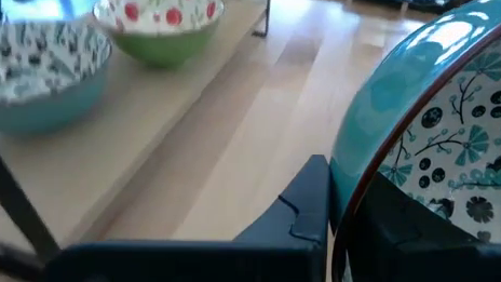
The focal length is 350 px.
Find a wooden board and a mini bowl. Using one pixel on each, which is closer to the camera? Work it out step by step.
Wooden board: pixel (75, 165), depth ≈ 26.6 cm
Mini bowl: pixel (159, 18), depth ≈ 36.4 cm
Depths: 26.6 < 36.4
Closer: wooden board
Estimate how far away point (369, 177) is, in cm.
7.4
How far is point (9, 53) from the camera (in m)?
0.282
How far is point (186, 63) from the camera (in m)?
0.372
